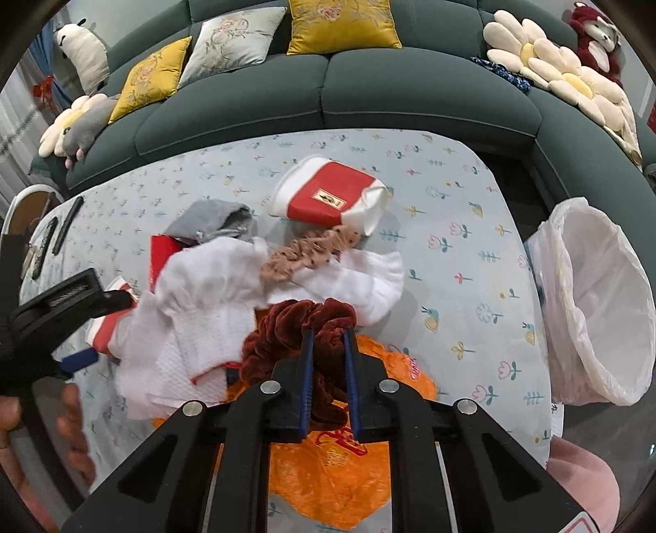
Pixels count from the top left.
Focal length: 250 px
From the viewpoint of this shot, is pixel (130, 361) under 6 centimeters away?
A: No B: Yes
A
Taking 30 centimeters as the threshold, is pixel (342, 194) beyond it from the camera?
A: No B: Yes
A
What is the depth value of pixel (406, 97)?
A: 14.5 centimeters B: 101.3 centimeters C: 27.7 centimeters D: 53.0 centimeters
D
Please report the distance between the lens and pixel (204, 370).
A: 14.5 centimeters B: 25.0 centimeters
A
